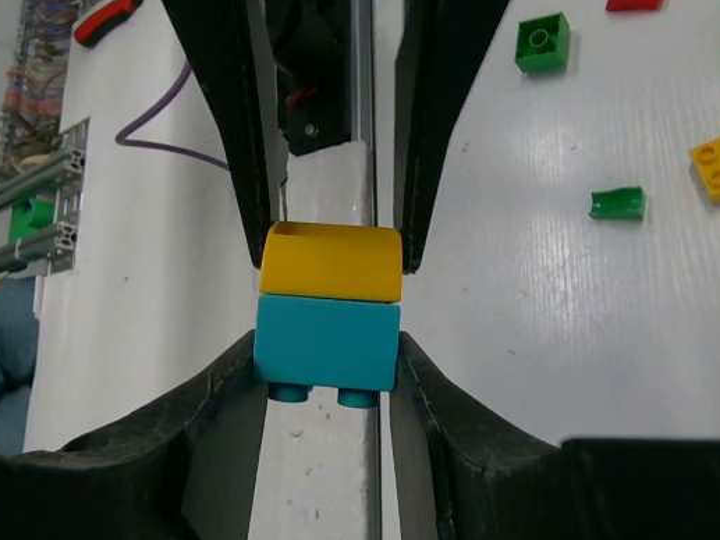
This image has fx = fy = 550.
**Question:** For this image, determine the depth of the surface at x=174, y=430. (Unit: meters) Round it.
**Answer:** It's 0.08 m away.

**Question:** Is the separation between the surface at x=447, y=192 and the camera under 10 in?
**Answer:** no

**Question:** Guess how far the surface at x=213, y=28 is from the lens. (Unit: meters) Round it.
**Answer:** About 0.10 m from the camera.

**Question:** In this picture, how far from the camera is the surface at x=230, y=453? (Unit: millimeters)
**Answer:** 99 mm.

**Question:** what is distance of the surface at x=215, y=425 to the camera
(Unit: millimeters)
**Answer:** 88 mm or so.

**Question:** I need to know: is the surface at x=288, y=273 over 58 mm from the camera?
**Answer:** yes

